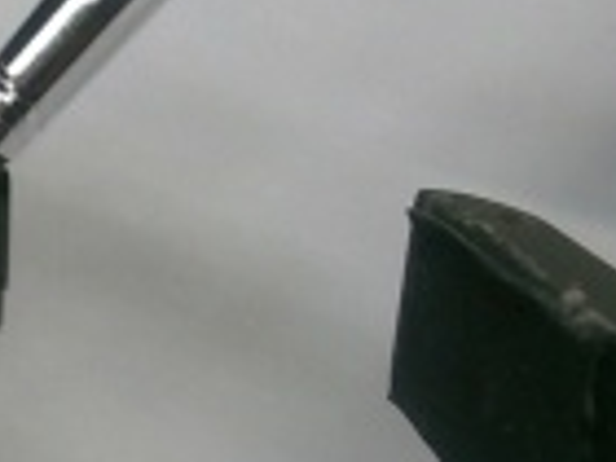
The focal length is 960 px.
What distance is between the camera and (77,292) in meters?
0.241

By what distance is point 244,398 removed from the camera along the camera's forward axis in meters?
0.220

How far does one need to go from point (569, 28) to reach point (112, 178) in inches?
4.82

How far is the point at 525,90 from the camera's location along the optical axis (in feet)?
0.852

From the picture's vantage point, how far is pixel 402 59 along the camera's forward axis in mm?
270

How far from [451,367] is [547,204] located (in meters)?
0.142

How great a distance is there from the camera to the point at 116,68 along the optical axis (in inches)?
11.09

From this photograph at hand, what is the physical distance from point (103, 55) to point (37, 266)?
0.122 meters

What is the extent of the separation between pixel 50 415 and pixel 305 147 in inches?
3.77

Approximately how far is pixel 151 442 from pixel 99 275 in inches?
1.95

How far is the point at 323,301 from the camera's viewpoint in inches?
9.13

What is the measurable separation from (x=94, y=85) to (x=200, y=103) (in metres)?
0.034

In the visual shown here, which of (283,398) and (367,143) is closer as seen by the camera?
(283,398)

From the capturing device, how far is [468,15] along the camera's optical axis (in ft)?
0.907

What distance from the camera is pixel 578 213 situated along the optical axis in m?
0.238

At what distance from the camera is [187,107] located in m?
0.270

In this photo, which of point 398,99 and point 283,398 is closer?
point 283,398

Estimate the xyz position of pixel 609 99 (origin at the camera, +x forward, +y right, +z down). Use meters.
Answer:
(0.256, 0.069, -0.031)

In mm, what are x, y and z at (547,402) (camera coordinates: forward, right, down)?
(91, 20, 15)

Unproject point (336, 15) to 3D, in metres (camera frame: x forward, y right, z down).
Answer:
(0.282, 0.006, -0.060)
